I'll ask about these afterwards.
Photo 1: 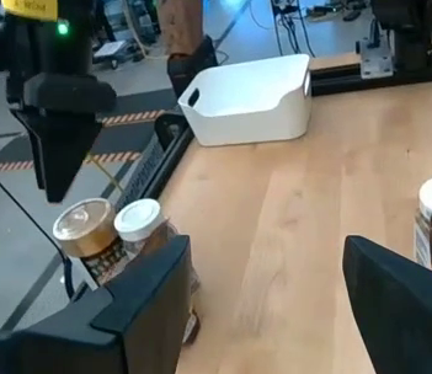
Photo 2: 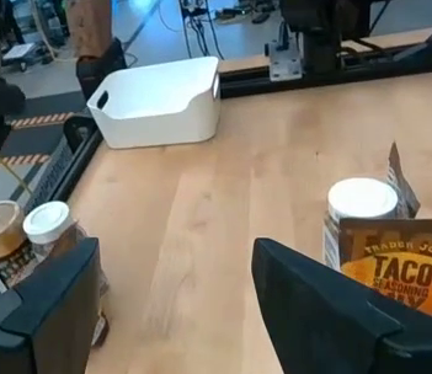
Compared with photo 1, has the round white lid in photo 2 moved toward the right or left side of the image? left
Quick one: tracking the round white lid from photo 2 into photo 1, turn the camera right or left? right
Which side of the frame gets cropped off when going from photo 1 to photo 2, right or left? left
